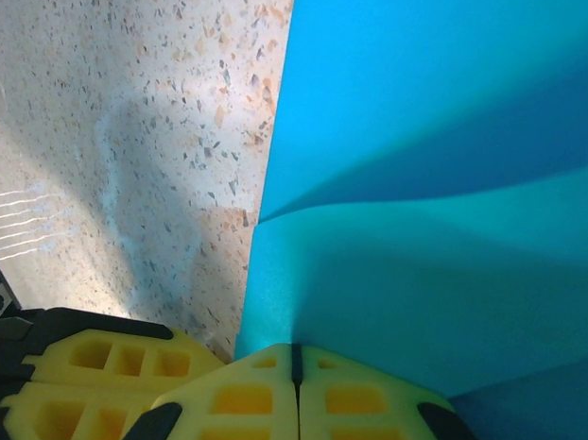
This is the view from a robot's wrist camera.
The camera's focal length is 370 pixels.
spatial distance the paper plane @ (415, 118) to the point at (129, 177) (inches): 4.5
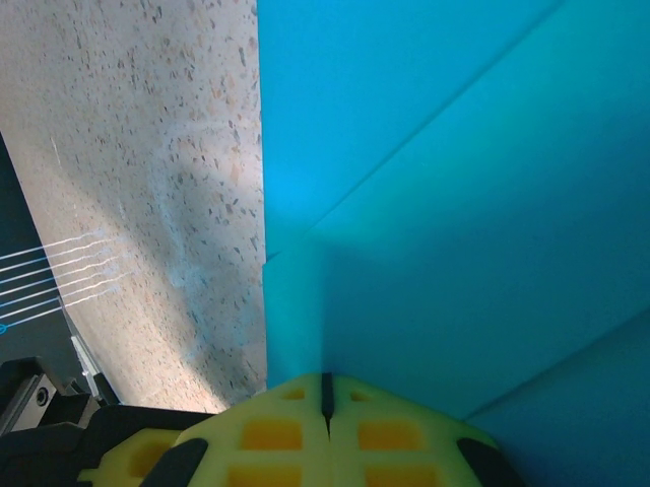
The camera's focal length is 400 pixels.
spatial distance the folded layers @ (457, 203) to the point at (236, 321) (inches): 3.5
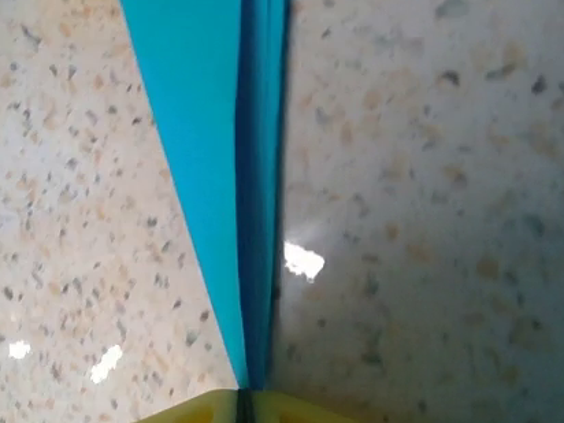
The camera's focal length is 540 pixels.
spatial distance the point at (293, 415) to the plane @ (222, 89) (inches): 2.0
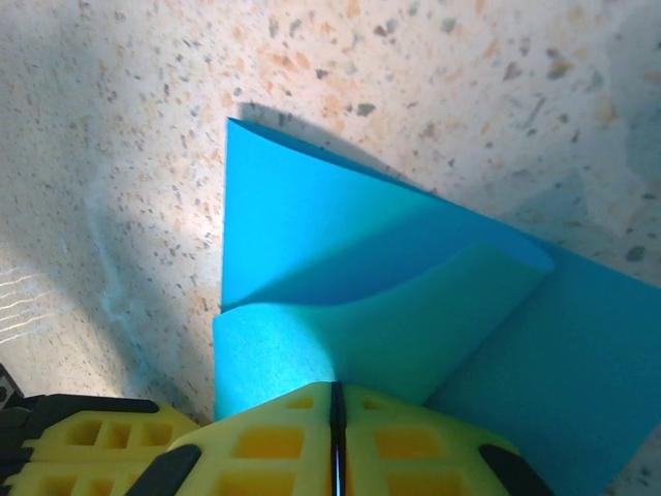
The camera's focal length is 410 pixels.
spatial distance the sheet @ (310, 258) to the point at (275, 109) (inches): 1.3
